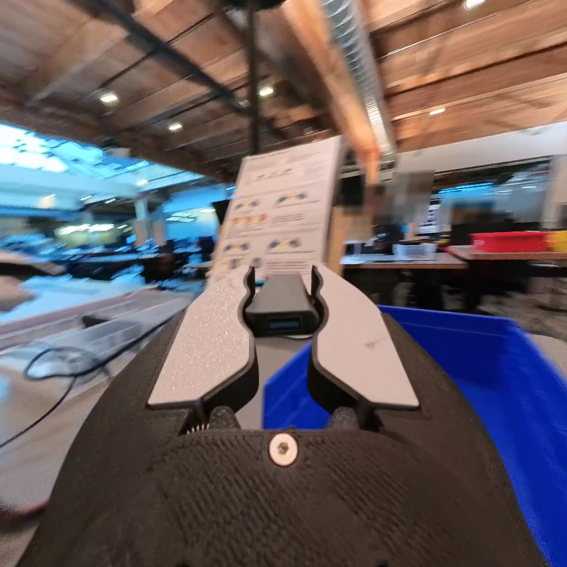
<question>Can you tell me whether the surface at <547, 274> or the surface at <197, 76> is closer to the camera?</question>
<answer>In the depth comparison of the surface at <547, 274> and the surface at <197, 76>, the closer one is the surface at <547, 274>.</answer>
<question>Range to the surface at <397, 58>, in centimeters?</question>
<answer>The surface at <397, 58> sits 340 cm from the camera.</answer>
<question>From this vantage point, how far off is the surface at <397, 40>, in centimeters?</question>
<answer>Relative to the camera, the surface at <397, 40> sits at a depth of 316 cm.</answer>
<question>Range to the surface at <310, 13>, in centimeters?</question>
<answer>The distance from the camera to the surface at <310, 13> is 219 cm.</answer>
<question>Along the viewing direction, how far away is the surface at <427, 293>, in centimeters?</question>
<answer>The distance between the lens and the surface at <427, 293> is 173 cm.</answer>
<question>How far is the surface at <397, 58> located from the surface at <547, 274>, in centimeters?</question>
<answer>Measured in 3D, the distance from the surface at <397, 58> to the surface at <547, 274> is 382 cm.</answer>
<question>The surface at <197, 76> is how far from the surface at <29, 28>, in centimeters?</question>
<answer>The segment joining the surface at <29, 28> and the surface at <197, 76> has a length of 188 cm.</answer>
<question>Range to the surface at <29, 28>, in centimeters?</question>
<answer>The image puts the surface at <29, 28> at a depth of 277 cm.</answer>
